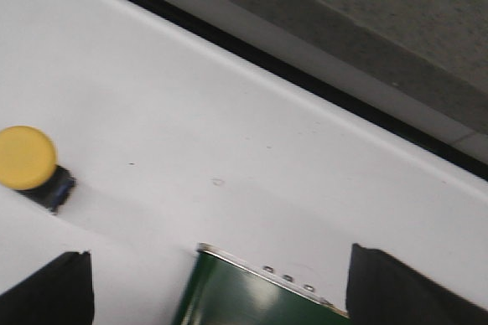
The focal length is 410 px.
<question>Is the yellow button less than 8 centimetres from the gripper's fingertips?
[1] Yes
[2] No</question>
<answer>[2] No</answer>
